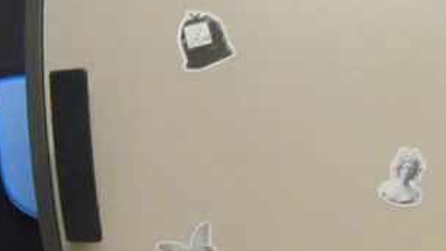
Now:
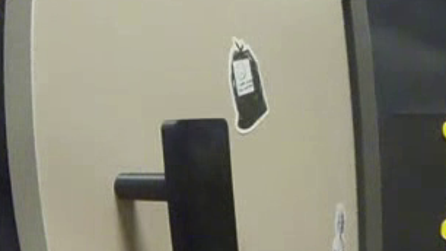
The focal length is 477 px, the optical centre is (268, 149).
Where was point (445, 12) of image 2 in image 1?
out of view
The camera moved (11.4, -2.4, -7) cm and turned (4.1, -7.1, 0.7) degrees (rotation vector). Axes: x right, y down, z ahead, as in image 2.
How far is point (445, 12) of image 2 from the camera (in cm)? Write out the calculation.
In image 1: out of view, so can't triangulate
Depth by eye ≈ 93.4 cm
